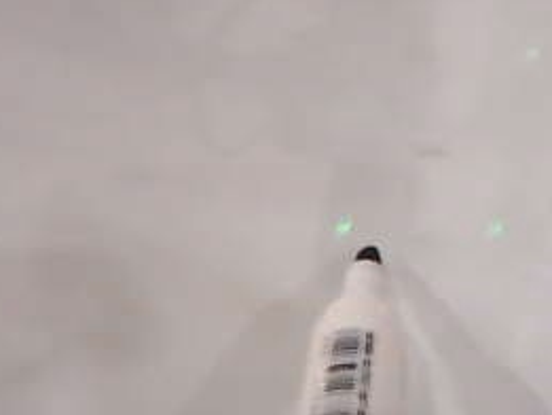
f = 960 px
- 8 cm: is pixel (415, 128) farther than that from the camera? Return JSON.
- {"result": true}
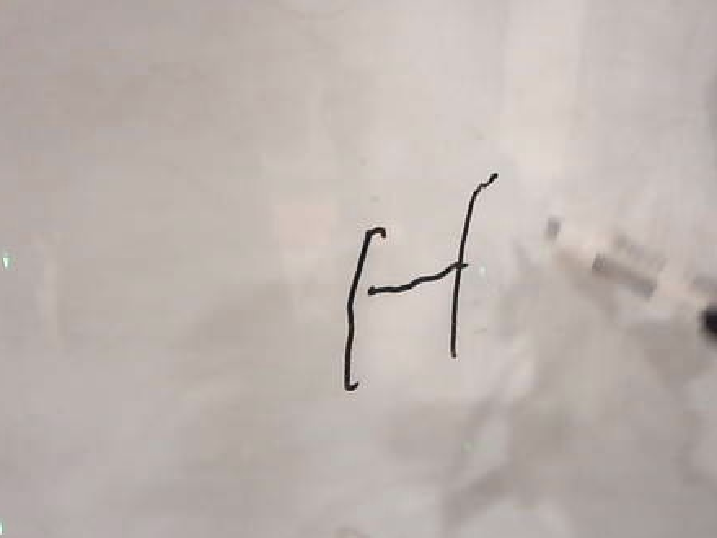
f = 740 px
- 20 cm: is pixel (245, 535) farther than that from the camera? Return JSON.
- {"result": true}
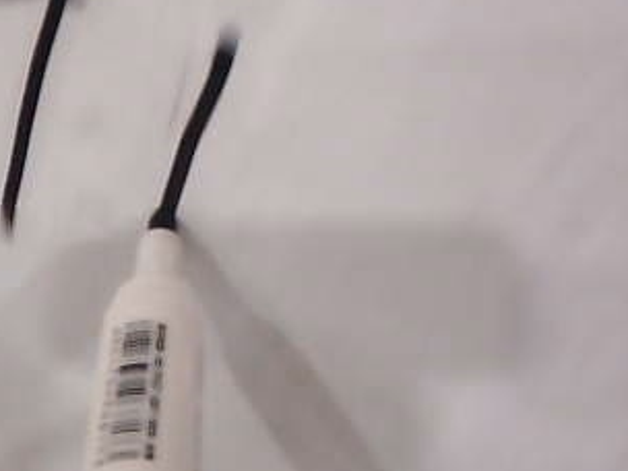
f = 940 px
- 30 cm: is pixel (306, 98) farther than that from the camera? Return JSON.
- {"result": false}
